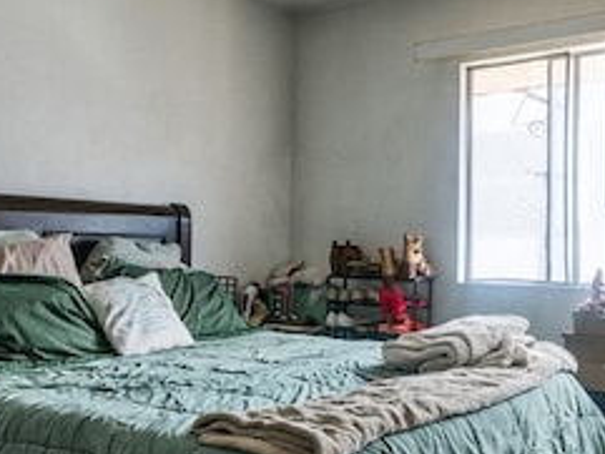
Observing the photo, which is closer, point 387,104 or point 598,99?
point 598,99

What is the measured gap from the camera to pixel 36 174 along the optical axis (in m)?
3.54

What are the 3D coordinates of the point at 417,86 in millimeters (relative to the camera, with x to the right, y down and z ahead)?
(697, -829, 4205)

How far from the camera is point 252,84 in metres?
4.56

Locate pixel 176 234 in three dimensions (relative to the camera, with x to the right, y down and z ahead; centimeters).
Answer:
(-65, 4, 401)

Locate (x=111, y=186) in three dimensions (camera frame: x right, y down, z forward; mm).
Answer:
(-937, -202, 3836)

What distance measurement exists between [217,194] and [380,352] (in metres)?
1.96

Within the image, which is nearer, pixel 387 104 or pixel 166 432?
pixel 166 432

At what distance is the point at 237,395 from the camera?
2077mm

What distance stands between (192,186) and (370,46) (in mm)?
1379

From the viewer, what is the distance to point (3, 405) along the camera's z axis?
2039 millimetres

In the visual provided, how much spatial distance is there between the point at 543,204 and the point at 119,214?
2191 millimetres

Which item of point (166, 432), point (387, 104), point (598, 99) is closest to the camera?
point (166, 432)

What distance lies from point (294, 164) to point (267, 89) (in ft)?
1.68

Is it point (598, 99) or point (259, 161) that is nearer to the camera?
point (598, 99)

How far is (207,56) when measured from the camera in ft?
14.1

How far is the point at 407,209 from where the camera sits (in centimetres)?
424

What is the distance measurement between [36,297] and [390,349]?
1.33 meters

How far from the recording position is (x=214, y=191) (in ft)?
14.2

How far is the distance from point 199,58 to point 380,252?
1.52 meters

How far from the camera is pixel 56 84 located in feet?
11.8

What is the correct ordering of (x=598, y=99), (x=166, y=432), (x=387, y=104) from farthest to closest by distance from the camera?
1. (x=387, y=104)
2. (x=598, y=99)
3. (x=166, y=432)

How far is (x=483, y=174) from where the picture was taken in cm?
401
